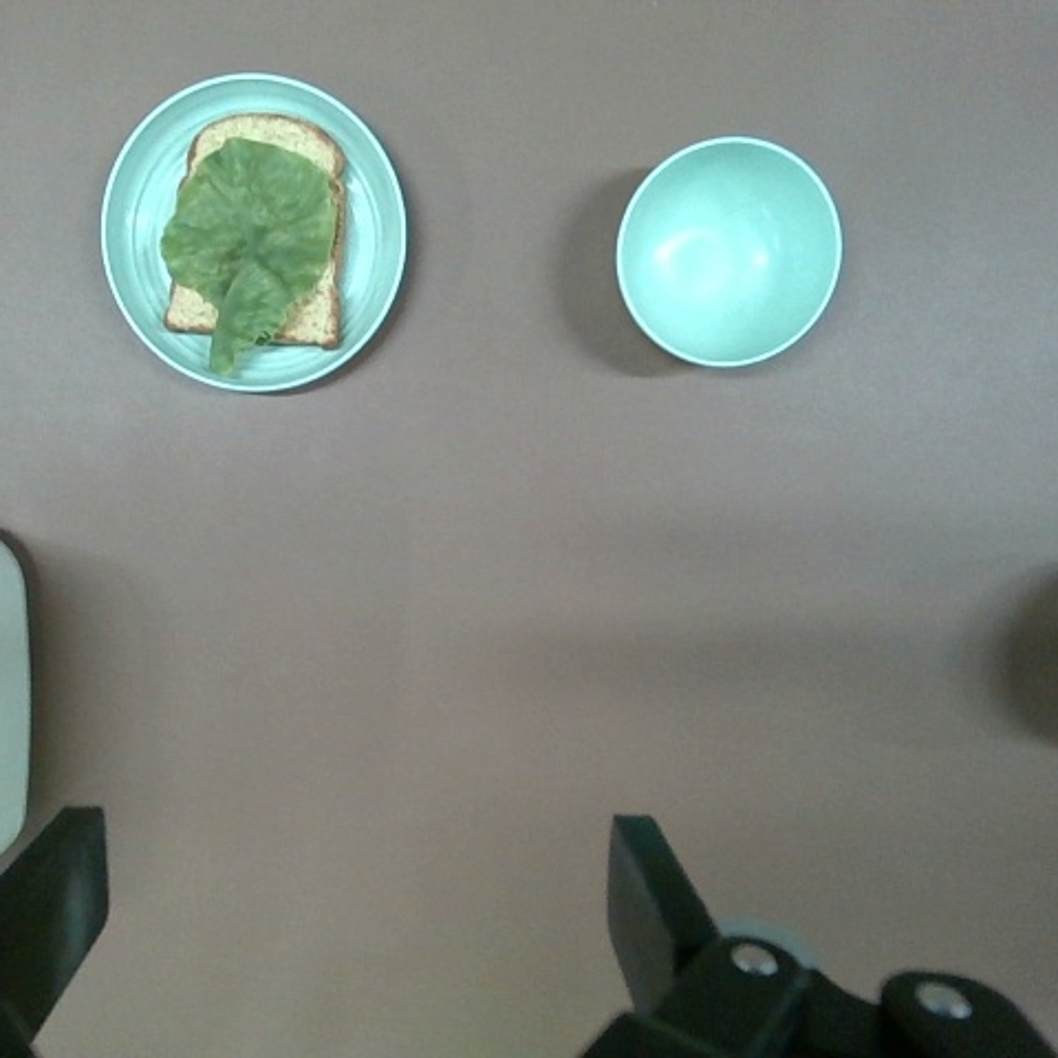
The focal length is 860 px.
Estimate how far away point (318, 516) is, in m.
0.599
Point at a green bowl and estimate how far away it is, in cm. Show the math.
Position in the image: (730, 230)
Edges: (729, 137), (729, 366)
Size in the image = 366 - 137 = 229 px
Real size ≈ 13.6 cm
Depth = focal length · real size / size in the image = 860 · 13.6 / 229 = 51.1 cm
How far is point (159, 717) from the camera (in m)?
0.624
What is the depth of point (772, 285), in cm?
54.9
